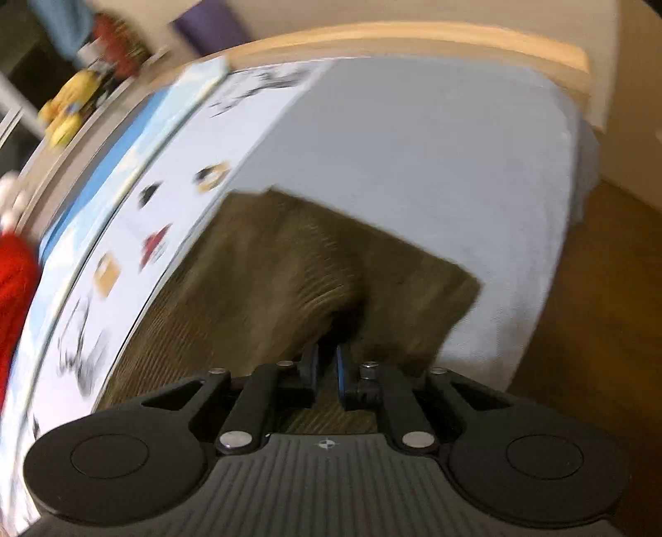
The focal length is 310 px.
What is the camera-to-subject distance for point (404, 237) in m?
0.245

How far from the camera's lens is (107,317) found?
388mm

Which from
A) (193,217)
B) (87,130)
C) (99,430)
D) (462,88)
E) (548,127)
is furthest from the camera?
(87,130)

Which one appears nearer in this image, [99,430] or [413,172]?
[99,430]

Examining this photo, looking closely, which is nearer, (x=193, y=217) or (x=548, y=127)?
(x=548, y=127)

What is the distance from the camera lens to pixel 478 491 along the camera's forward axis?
0.130ft

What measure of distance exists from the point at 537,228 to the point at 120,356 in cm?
48.2

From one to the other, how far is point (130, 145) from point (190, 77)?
10.67 inches

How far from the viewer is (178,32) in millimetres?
805

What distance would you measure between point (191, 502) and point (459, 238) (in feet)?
0.773

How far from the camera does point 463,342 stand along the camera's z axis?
0.192m

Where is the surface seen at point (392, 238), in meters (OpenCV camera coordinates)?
(0.052, -0.030, 0.241)

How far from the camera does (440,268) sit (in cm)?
21.5

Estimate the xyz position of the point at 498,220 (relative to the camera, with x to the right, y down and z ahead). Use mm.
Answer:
(137, -45, 217)

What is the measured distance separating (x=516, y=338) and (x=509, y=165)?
0.516 feet

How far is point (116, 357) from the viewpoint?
1.114 feet

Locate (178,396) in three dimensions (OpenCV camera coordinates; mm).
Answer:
(-42, 34, 75)

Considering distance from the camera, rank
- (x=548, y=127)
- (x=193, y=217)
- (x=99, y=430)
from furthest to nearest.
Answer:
(x=193, y=217) > (x=548, y=127) > (x=99, y=430)

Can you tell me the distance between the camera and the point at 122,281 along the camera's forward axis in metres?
0.407

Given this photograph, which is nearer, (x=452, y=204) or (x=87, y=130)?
(x=452, y=204)

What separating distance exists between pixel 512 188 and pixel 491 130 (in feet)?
0.256

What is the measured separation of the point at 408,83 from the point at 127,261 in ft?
1.609

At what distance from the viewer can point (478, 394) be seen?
0.246ft
